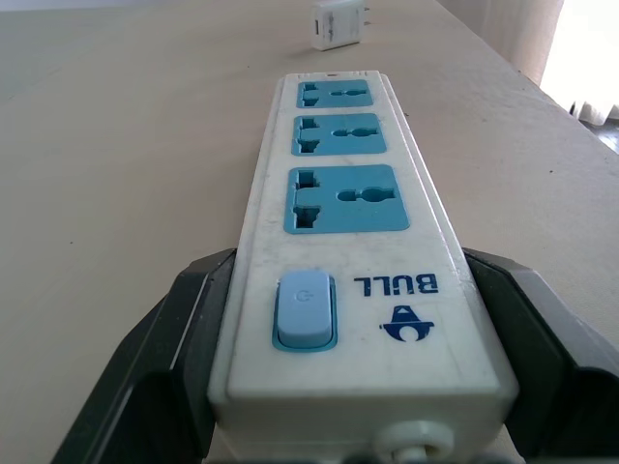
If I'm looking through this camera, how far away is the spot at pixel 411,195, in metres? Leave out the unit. 0.104
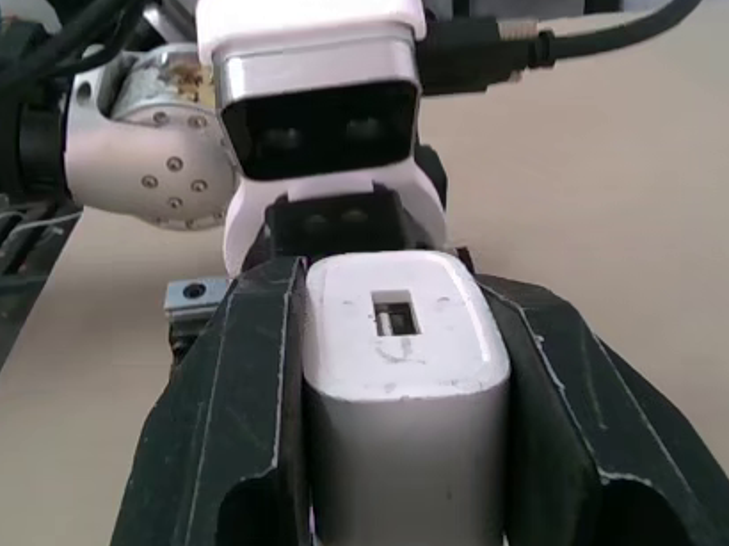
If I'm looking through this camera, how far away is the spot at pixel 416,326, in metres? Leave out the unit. 0.082
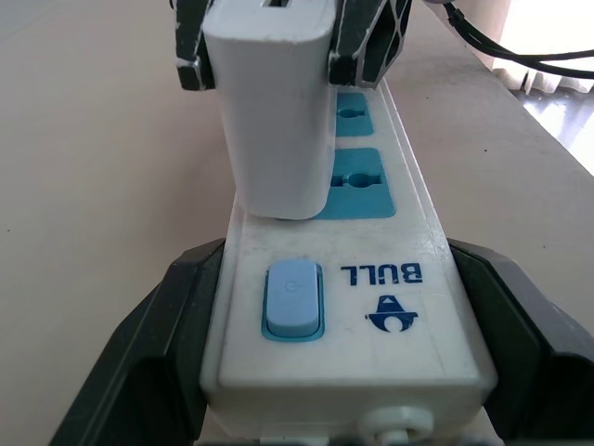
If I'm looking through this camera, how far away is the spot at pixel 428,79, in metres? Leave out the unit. 0.228
